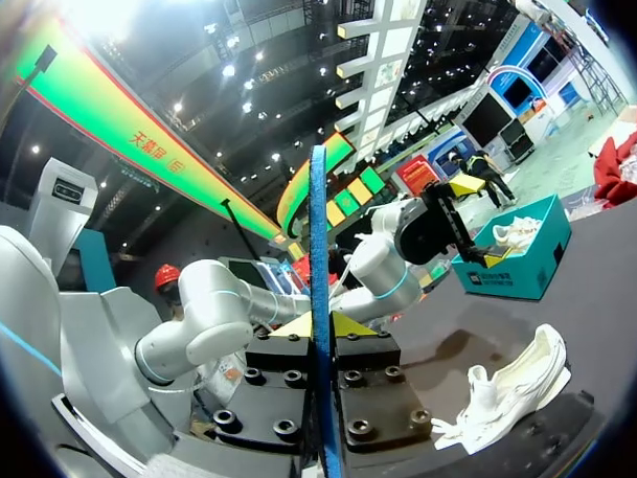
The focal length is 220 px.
depth to the spot at pixel (138, 180): 409 cm
estimated depth of the spot at pixel (232, 224): 795 cm
depth reading for the spot at pixel (303, 122): 666 cm
the spot at pixel (431, 321) or the spot at pixel (151, 362) in front: the spot at pixel (151, 362)
the spot at pixel (368, 196) depth estimate: 826 cm
lens-to-spot at pixel (265, 384) distance: 7 cm
distance between the spot at pixel (151, 362) and the spot at pixel (138, 180): 591 cm
